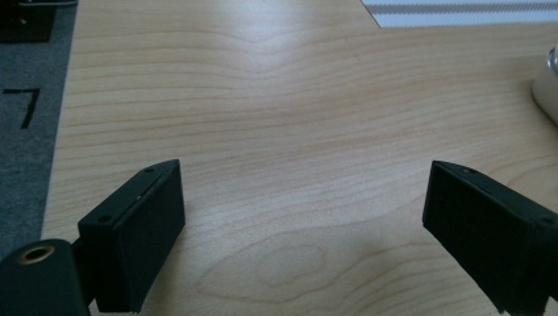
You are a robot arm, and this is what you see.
- depth at the point at (211, 286): 94 millimetres
- depth at the point at (425, 233): 114 millimetres
- depth at the point at (54, 21): 1036 millimetres
- depth at the point at (242, 120): 131 millimetres
- depth at the point at (467, 120): 152 millimetres
- depth at the point at (465, 148): 142 millimetres
- straight-line distance the point at (465, 148) to the point at (467, 120): 21 millimetres
- the point at (113, 61) camera distance: 138 millimetres
